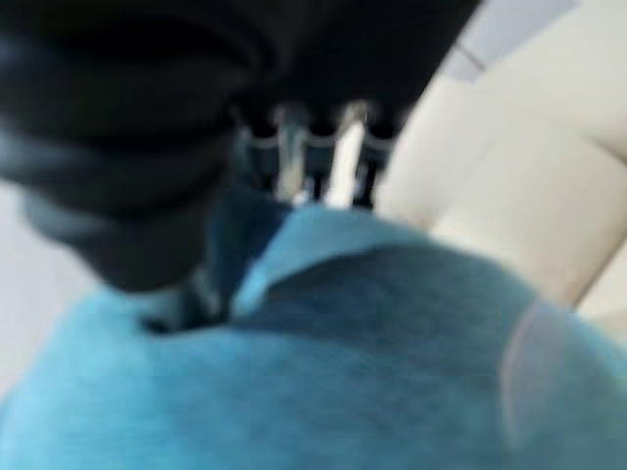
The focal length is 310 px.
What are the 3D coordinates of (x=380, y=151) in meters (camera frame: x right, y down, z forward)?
(0.029, -0.035, 0.111)

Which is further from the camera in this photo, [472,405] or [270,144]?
[270,144]

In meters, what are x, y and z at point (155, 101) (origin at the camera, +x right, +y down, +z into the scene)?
(-0.024, -0.025, 0.051)

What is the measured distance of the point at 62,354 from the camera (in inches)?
3.78

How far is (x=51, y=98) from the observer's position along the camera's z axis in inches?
1.85

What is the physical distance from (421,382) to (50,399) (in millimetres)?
98

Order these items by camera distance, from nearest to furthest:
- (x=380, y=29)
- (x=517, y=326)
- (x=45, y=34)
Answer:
(x=45, y=34)
(x=380, y=29)
(x=517, y=326)

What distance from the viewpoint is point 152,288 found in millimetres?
89

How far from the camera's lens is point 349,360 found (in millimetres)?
81

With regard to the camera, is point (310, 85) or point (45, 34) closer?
point (45, 34)

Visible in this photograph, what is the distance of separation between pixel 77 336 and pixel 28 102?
7.9 cm

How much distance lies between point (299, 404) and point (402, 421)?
0.080ft

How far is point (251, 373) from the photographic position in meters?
0.078

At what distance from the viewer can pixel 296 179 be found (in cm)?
18.6

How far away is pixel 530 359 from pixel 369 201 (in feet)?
0.262

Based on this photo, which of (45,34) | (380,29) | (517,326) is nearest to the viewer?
(45,34)

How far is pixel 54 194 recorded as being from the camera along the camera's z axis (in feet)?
0.200

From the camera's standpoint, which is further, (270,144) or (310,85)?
(270,144)

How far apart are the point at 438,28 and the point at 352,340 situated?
7.5 centimetres

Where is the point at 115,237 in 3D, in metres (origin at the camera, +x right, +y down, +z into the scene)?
(-0.041, -0.003, 0.070)

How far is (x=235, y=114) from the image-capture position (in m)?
0.089

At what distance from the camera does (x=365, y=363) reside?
8.0 centimetres
